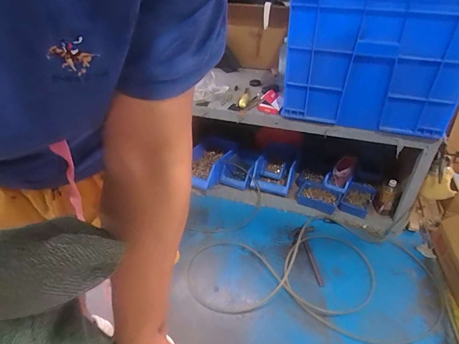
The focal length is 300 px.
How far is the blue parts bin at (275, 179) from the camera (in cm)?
157.5
